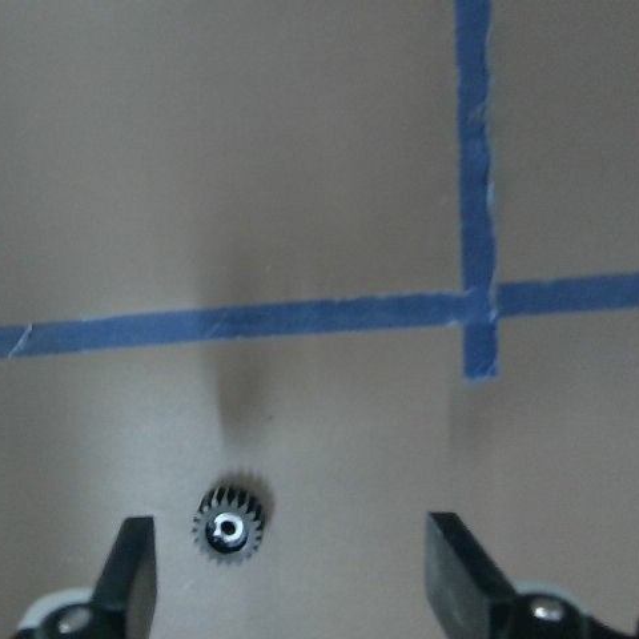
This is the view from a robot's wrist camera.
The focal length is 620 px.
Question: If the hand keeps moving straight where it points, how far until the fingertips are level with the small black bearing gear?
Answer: 3.3 cm in the pointing direction.

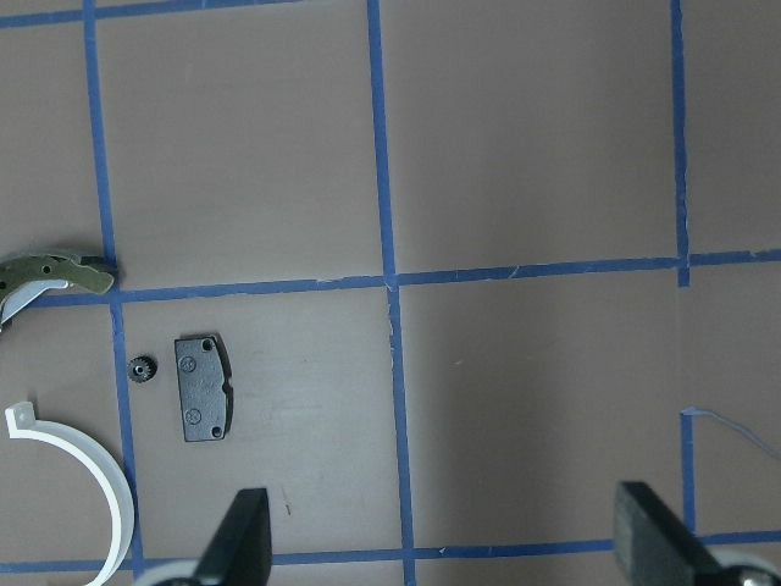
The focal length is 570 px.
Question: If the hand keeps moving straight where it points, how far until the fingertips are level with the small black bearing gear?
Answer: 31.5 cm in the pointing direction.

